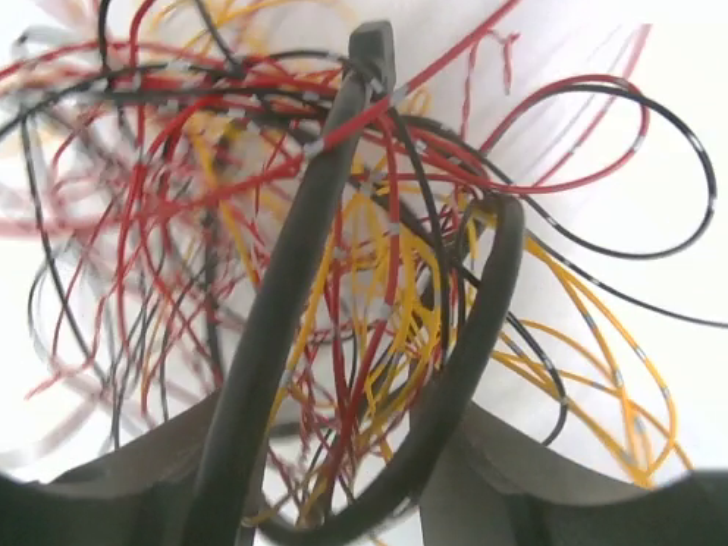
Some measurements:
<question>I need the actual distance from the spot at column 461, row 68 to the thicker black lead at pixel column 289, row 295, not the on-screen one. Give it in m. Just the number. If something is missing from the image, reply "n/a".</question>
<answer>0.163</answer>
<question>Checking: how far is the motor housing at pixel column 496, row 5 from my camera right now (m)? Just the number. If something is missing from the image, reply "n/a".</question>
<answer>n/a</answer>
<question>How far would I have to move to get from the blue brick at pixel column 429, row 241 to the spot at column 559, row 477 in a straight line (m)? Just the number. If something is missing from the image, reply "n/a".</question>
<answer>n/a</answer>
